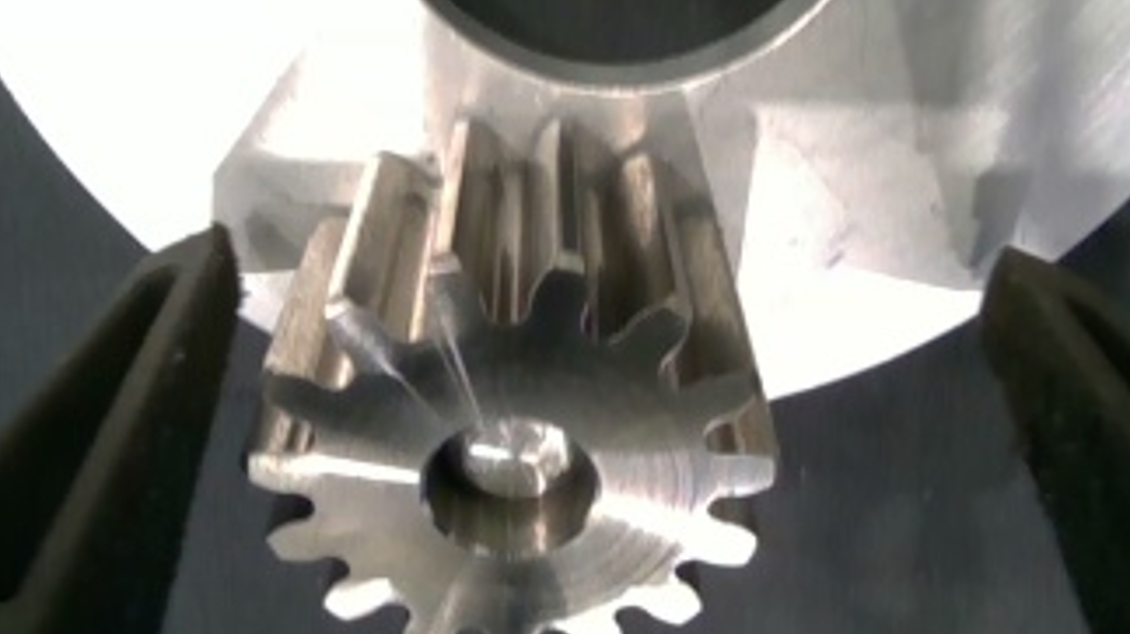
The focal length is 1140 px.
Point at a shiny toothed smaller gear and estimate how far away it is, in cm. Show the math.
Location: (512, 415)
Opposite edges: (250, 471), (742, 334)
Size in pixels = √((742 - 250)² + (471 - 334)²) = 511 px
Real size ≈ 4.9 cm
Distance = focal length × real size / size in pixels = 1140 × 4.9 / 511 = 10.9 cm
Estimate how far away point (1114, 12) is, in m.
0.12
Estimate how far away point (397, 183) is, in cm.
11.9
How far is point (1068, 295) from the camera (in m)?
0.11
